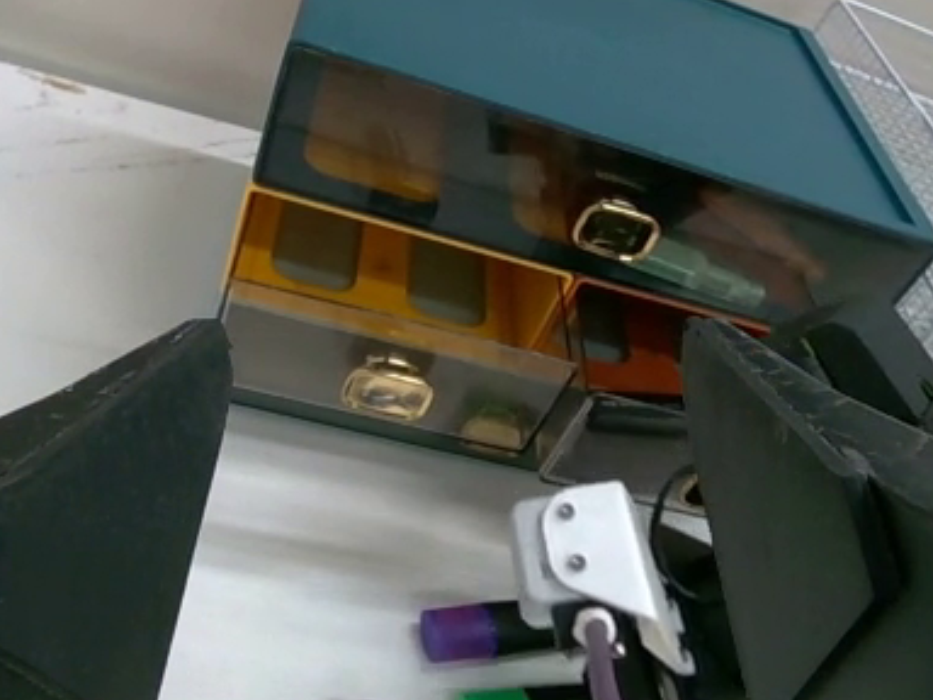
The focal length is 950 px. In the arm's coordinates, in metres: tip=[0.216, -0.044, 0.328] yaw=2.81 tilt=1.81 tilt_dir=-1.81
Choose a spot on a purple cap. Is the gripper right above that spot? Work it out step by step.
Purple cap: at (455, 633)
Spot straight below the gripper: below the image
Gap right in the image ~ 0.102 m
Gap up in the image ~ 0.143 m
Image right, in the arm's axes = (cos(yaw), sin(yaw)) = (cos(2.81), sin(2.81)) = (-0.946, 0.326)
Image up, in the arm's axes = (-sin(yaw), cos(yaw)) = (-0.326, -0.946)
Move = gap right * image right + gap up * image up = 0.102 * (-0.946, 0.326) + 0.143 * (-0.326, -0.946) = (-0.143, -0.102) m
Goal = tip + move = (0.216, -0.044) + (-0.143, -0.102) = (0.073, -0.146) m
Length of the move = sqrt((-0.143)**2 + (-0.102)**2) = 0.176 m
Lined up (within 0.02 m)? 0.176 >= 0.02, so no
